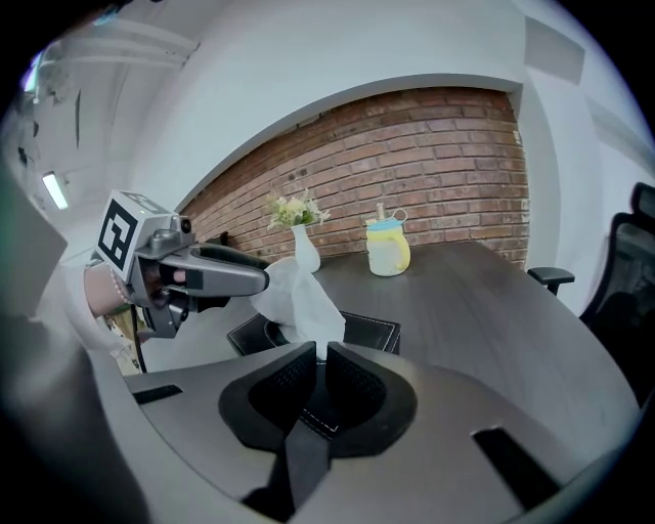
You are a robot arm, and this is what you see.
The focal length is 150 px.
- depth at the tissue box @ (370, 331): 15.7 cm
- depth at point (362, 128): 52.4 cm
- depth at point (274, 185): 76.4 cm
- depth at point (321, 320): 13.2 cm
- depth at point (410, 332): 24.3 cm
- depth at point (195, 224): 114.2 cm
